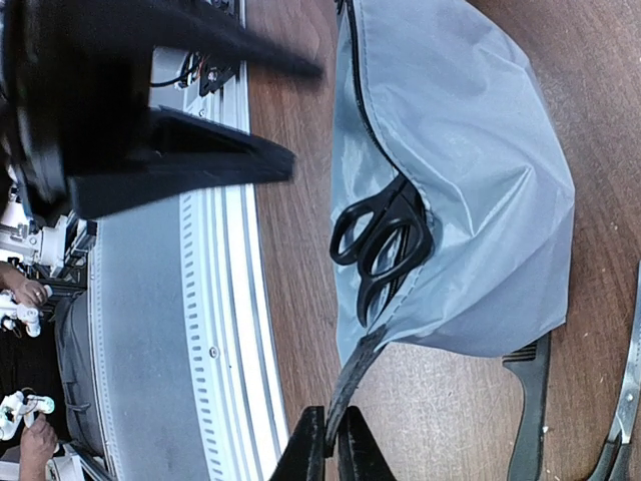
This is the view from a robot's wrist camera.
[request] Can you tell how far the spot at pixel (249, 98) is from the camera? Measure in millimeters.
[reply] about 331 mm
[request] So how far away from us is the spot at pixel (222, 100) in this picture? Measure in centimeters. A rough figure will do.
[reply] about 36 cm
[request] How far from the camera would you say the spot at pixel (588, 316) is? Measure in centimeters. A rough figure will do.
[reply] about 13 cm
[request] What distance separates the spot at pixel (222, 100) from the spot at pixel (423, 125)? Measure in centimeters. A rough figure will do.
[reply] about 32 cm
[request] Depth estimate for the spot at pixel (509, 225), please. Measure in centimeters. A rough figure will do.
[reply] about 9 cm
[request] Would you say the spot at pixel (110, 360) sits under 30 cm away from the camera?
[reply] nope
